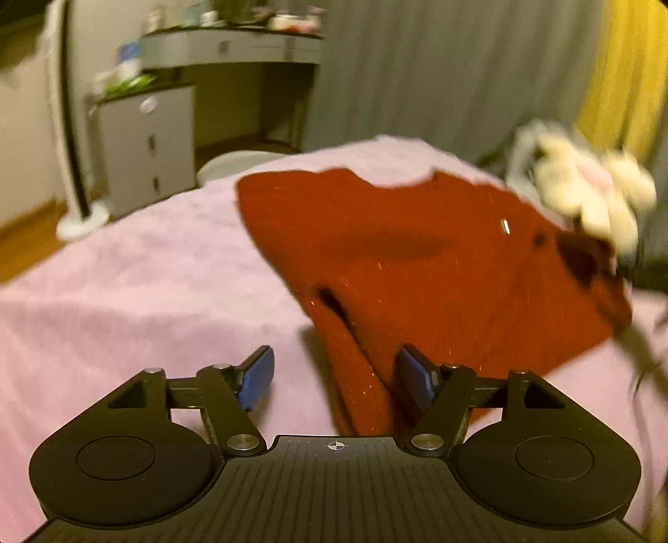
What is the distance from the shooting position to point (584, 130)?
90.4 centimetres

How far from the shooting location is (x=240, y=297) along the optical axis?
24.1cm

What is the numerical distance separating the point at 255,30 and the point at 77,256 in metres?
1.295

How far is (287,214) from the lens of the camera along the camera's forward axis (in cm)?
29.8

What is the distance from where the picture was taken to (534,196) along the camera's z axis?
2.909ft

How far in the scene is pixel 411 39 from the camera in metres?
1.073

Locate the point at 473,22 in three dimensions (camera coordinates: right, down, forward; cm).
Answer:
(57.3, -103.2, 87.4)

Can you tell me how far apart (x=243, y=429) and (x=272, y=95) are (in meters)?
1.989

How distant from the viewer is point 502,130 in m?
1.063

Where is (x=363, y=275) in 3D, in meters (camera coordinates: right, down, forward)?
(0.023, 0.002, 0.254)

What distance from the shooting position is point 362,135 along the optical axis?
1464 millimetres

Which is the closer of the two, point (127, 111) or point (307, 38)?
point (127, 111)

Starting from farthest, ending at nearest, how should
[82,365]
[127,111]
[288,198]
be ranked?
[127,111] > [288,198] > [82,365]

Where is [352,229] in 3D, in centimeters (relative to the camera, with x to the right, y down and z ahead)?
(1.5, -3.9, 27.8)

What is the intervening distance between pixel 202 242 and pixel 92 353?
0.156 metres

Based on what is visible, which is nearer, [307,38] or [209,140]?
[307,38]

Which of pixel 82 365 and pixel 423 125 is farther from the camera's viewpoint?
pixel 423 125

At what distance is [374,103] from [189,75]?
37.46 inches

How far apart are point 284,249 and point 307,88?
1623 millimetres

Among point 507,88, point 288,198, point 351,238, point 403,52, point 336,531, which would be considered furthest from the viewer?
point 403,52

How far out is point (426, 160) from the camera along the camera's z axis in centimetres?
60.5

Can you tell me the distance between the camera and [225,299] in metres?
0.234

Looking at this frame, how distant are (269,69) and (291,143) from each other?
0.510 meters
